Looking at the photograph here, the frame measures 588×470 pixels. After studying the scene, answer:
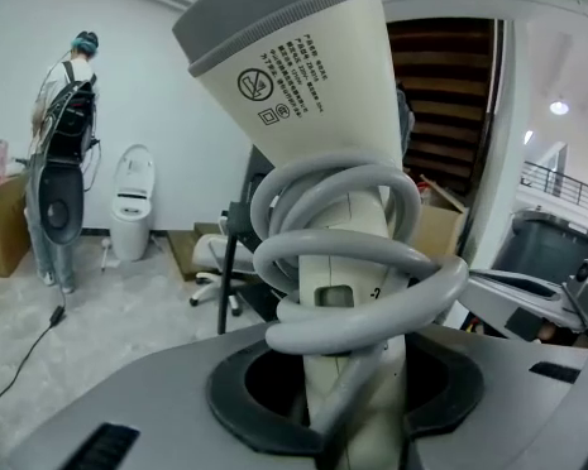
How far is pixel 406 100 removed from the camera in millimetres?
1137

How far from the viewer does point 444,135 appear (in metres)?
1.529

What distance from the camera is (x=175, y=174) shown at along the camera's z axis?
2.005 meters

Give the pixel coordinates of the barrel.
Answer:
(309,63)

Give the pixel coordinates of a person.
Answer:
[41,221]

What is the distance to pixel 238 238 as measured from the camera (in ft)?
3.017

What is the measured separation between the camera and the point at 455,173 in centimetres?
177.8

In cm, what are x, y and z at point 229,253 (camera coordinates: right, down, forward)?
(-33.2, 9.5, 99.5)

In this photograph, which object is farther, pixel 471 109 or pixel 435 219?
pixel 471 109

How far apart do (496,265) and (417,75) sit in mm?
1952

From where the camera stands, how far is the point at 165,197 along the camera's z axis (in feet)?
6.678

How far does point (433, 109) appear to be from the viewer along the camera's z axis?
1.420 meters

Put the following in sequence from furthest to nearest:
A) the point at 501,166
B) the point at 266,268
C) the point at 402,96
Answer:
1. the point at 402,96
2. the point at 501,166
3. the point at 266,268

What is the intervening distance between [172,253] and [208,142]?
1.290 metres

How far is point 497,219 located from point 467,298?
1012mm

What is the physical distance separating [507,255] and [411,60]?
1.909 metres

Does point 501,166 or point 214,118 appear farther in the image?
point 214,118

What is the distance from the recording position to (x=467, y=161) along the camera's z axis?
1530mm

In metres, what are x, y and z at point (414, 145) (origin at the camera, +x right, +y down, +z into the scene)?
(1.503, -1.155, 1.970)
